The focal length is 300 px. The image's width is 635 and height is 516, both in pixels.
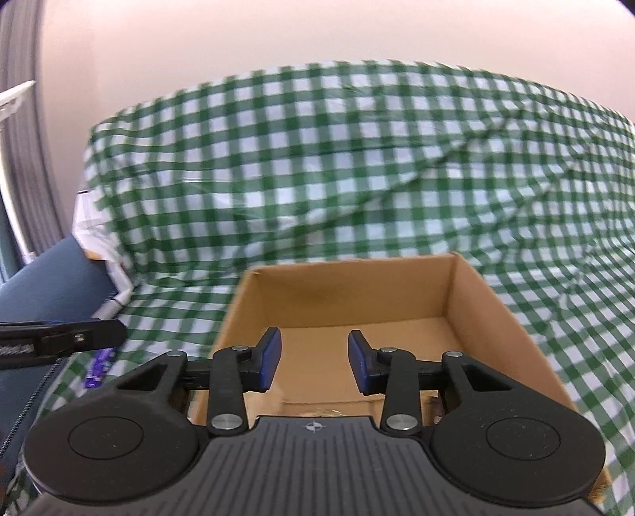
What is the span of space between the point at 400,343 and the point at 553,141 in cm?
66.8

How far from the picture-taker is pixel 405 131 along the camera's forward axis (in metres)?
0.545

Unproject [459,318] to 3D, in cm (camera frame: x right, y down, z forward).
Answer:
(19.5, 7.0, 36.2)

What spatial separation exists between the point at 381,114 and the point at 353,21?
1.058 ft

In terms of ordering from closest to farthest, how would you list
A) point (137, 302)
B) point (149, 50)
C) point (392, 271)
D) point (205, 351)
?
1. point (392, 271)
2. point (205, 351)
3. point (137, 302)
4. point (149, 50)

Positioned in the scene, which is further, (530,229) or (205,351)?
(530,229)

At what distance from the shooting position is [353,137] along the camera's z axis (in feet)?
1.813

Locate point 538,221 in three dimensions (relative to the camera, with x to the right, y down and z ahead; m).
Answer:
(0.532, -0.106, 0.551)

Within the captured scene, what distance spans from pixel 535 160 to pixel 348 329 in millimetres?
609

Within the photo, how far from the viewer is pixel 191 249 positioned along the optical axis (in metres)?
0.606

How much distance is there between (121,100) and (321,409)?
3.101 ft

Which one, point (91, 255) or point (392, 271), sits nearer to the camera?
point (392, 271)

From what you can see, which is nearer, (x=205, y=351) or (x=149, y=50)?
(x=205, y=351)

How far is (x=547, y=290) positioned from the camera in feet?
1.507

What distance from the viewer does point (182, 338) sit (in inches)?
17.66

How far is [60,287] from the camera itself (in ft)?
1.281

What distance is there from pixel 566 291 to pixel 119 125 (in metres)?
1.048

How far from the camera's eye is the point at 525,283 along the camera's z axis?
0.491 meters

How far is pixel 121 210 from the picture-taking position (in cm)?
54.4

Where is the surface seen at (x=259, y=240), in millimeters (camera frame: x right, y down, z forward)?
(-110, -50, 584)

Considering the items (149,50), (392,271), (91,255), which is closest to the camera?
(392,271)

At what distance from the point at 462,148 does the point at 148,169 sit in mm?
667

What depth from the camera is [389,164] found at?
55.7cm
